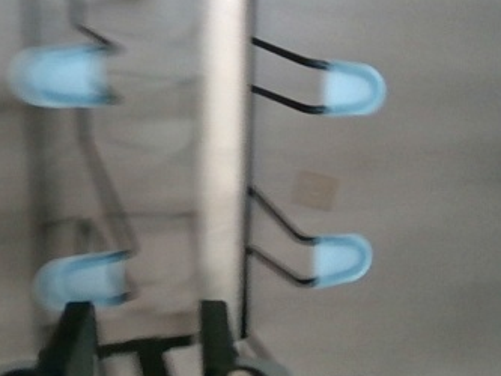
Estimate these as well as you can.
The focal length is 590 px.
Compute the x-y correction (gripper frame, no approach) needed to point the gripper at the handle at [221, 137].
You'd go 2.3 centimeters right and 5.0 centimeters up.
Is the gripper going to be short of the handle at [221, 137] even after moving 9 centimeters in the direction it points? (Y/N)
N
